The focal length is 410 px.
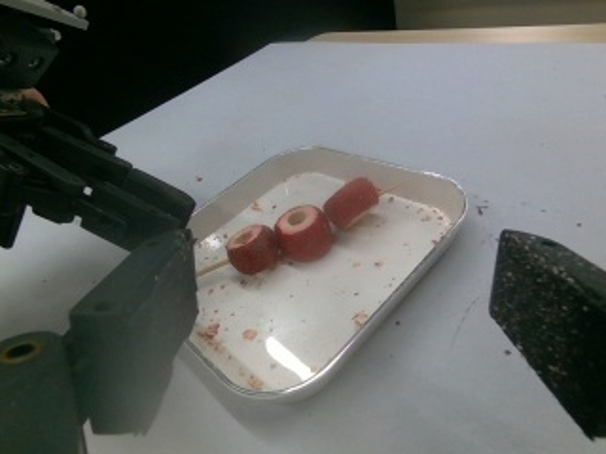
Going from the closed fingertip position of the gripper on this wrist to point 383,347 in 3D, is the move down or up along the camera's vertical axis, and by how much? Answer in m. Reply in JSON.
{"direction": "down", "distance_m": 0.044}

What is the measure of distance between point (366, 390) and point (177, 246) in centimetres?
10.7

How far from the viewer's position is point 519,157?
0.795 feet

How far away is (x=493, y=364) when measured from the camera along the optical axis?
0.499 feet

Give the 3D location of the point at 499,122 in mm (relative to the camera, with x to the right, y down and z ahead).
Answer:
(134, -72, 278)

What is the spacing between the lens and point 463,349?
16.1cm

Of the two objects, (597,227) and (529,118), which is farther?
(529,118)

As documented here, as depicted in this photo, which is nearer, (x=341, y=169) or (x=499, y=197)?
(x=499, y=197)

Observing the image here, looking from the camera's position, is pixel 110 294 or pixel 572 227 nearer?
pixel 110 294

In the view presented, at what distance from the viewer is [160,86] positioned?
3.842 ft

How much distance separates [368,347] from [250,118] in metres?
0.30

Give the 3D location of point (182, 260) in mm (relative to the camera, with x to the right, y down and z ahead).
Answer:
(-25, 7, 86)

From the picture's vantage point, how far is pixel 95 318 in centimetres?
6.4

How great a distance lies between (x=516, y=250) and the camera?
8.2cm

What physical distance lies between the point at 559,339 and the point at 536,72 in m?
0.31

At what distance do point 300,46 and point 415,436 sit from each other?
0.54 m

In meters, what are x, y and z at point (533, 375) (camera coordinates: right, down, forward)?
(0.082, 0.053, 0.145)

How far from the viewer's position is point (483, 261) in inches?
7.52

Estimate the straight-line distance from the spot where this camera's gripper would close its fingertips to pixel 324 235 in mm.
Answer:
105

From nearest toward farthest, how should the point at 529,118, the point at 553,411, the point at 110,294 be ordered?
the point at 110,294, the point at 553,411, the point at 529,118

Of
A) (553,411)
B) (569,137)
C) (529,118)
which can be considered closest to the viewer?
(553,411)

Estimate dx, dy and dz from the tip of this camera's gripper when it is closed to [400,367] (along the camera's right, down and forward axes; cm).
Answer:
(2.9, 4.9, 5.0)

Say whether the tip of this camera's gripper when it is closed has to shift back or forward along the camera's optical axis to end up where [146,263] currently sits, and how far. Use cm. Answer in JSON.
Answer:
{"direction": "back", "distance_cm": 3.3}

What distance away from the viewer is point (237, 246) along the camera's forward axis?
213 mm

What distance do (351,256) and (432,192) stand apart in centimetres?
5.8

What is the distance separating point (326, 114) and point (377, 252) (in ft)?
0.65

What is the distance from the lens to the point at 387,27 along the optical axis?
1463 millimetres
